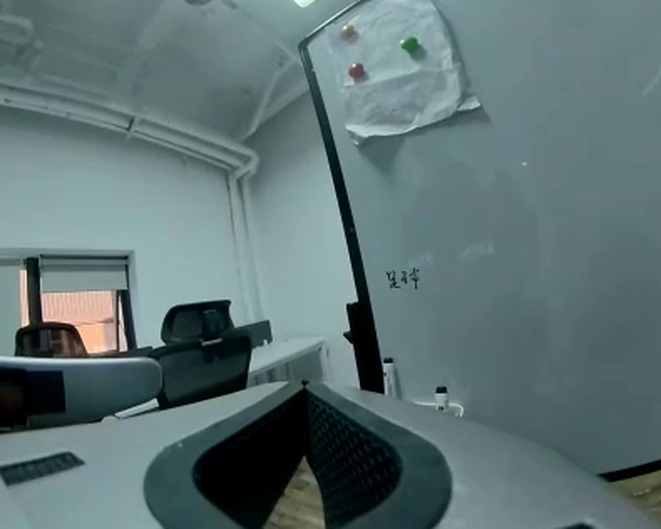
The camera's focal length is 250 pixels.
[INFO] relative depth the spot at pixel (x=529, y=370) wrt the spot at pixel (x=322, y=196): -2.26 metres
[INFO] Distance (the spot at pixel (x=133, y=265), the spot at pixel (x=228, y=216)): 1.21 metres
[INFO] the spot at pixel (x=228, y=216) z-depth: 2.74 metres
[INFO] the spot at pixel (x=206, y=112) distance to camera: 2.55 metres
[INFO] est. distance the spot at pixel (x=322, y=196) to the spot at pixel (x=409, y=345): 2.33 metres
